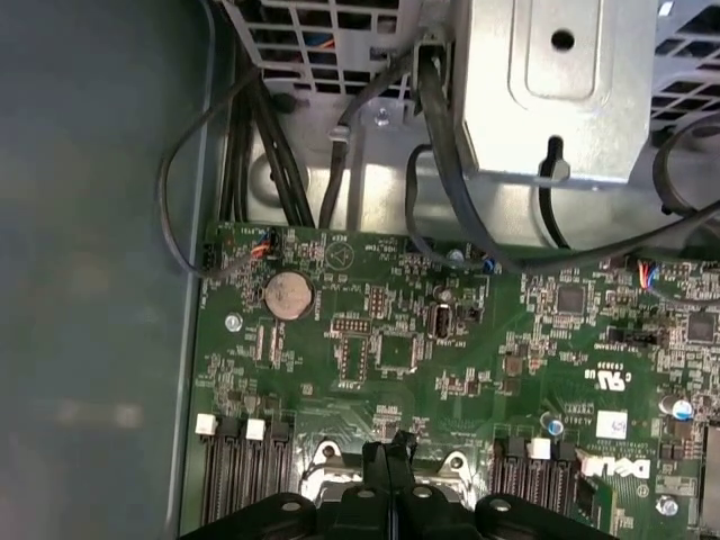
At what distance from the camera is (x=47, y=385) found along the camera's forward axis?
4.20 inches

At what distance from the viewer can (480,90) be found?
0.115 metres

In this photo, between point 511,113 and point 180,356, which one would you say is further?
point 180,356

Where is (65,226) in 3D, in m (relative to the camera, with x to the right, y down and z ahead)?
(-0.072, -0.012, 0.108)

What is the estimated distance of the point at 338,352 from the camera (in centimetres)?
19.6

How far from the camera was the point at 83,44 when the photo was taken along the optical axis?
0.111 metres

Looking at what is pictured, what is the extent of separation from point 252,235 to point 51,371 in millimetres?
103

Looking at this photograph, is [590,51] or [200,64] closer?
[590,51]

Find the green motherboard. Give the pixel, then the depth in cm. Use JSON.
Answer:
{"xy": [450, 372], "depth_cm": 19.5}

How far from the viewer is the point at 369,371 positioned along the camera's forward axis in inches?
7.69

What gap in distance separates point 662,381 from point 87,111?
236mm

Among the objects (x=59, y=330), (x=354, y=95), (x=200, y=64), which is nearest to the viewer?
(x=59, y=330)

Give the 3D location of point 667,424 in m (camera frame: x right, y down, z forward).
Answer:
(0.136, 0.065, 0.193)

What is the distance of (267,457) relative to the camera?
0.628 ft

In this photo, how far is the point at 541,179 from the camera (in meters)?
0.118

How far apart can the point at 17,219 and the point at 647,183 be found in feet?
0.789

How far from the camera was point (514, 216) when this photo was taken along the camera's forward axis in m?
0.210

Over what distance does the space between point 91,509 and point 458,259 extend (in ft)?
0.519
